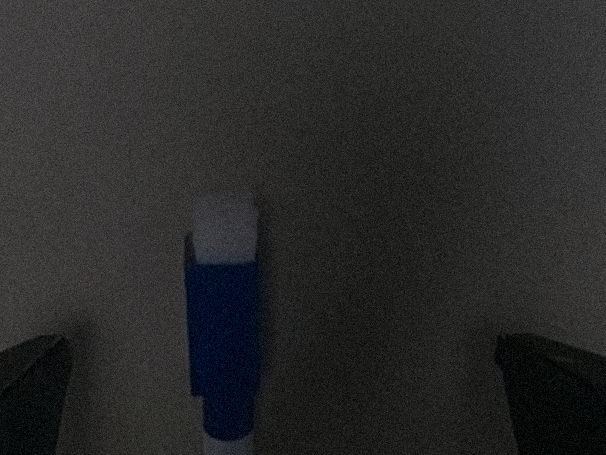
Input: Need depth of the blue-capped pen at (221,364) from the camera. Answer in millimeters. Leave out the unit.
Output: 129
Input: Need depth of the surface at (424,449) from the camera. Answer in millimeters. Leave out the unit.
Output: 152
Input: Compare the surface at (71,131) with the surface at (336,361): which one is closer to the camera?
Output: surface at (71,131)
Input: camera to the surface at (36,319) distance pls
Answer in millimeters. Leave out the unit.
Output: 133
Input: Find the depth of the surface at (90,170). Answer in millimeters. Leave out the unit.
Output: 125
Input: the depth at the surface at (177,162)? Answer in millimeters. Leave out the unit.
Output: 126
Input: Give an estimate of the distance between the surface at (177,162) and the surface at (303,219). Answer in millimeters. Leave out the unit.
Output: 22
